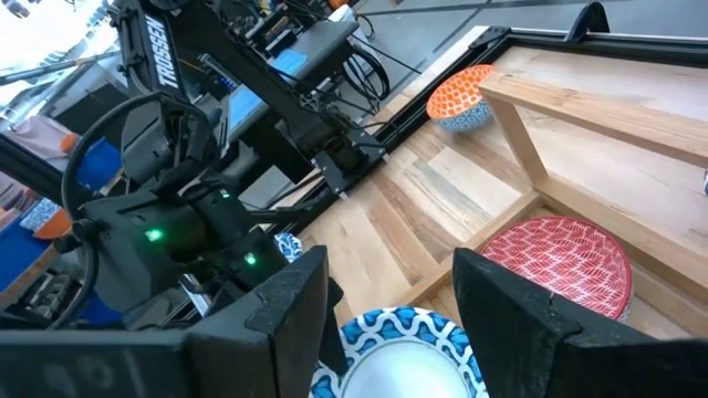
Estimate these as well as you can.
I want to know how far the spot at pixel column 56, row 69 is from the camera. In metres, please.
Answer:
3.992
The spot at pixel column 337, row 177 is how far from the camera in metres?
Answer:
0.706
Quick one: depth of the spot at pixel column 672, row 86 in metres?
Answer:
0.409
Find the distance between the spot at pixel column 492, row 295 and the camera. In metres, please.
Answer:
0.079
